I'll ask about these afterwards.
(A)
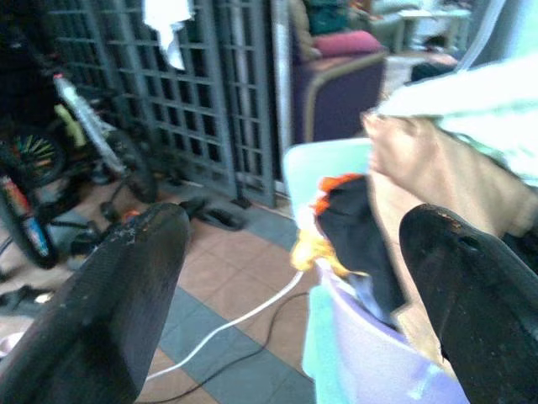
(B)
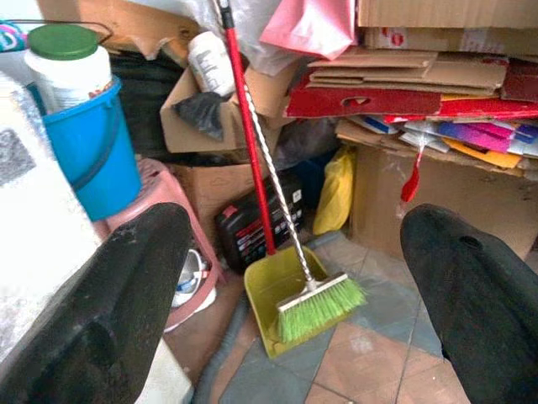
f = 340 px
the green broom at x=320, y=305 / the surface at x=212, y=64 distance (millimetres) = 717
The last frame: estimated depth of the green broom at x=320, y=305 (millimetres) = 904
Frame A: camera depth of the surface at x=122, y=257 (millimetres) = 67
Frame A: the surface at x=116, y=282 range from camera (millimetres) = 62
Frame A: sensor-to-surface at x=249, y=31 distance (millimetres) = 1153
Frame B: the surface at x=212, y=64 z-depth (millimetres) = 924
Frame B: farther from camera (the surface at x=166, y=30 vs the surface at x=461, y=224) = surface at x=166, y=30
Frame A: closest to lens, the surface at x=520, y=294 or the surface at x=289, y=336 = surface at x=520, y=294
